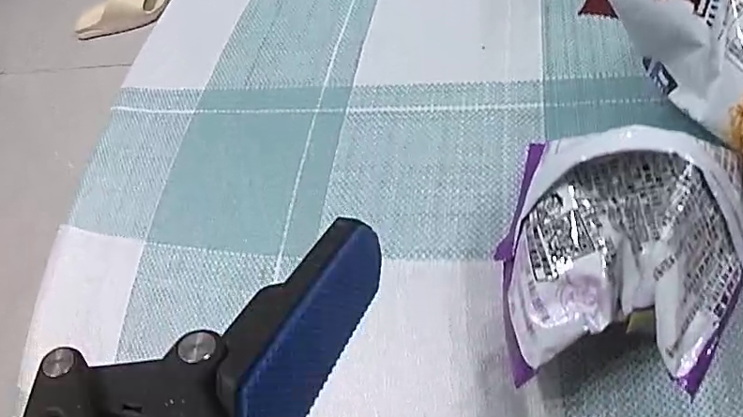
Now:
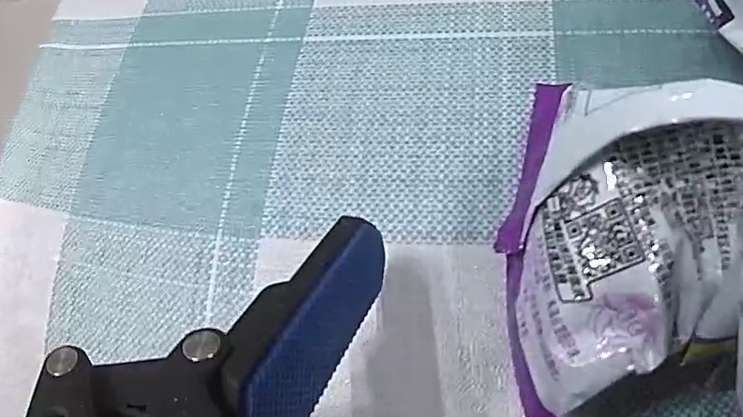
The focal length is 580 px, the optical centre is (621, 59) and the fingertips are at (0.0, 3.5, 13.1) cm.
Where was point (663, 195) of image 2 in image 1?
[610, 208]
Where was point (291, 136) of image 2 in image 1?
[338, 183]
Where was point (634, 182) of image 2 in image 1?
[588, 198]
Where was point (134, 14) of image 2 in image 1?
[199, 87]
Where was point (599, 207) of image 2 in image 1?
[563, 215]
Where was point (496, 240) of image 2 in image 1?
[496, 253]
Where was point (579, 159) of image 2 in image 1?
[549, 183]
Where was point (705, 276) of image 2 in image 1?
[641, 266]
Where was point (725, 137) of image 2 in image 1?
[650, 165]
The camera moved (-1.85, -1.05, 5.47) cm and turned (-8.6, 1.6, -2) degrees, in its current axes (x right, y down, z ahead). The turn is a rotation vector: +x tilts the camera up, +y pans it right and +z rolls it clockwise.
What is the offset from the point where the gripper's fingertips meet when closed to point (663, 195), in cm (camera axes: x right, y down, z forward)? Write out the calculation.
Same point in image 1: (610, 208)
Lens distortion: small
Corrected for the turn = (610, 208) rotated by (8.6, -1.6, 2) degrees = (591, 117)
Disparity in y = 117 − 195 = -78 px
Pixels from centre = 117 − 59 = 58 px
Depth = (focal length × move down − pixels from centre × move ahead) ÷ disparity = (580 × (-1.05) − 58 × 5.47) ÷ (-78) = (-609 − 317.26) ÷ (-78) = -926.26 ÷ (-78) = 11.9 cm
Right of the camera = (x − centre x) × depth ÷ focal length = (663 − 621) × 11.9 ÷ 580 = 0.9 cm
Down from the camera = (y − centre y) × depth ÷ focal length = (195 − 59) × 11.9 ÷ 580 = 2.8 cm
From the fingertips = (right, down, depth) − fingertips = (0.9, 2.8, 11.9) − (0.0, 3.5, 13.1) = (0.9, -0.7, -1.2) cm
Between the fingers? yes
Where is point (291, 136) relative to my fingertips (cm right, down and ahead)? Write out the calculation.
Same point in image 1: (338, 183)
Lens distortion: too large to triangulate
Depth ≈ 16.7 cm
Right of the camera ≈ -10.8 cm
Down from the camera ≈ 2.5 cm
From the fingertips = (right, down, depth) − fingertips = (-10.8, 2.5, 16.7) − (0.0, 3.5, 13.1) = (-10.8, -1.0, 3.6) cm
Between the fingers? no
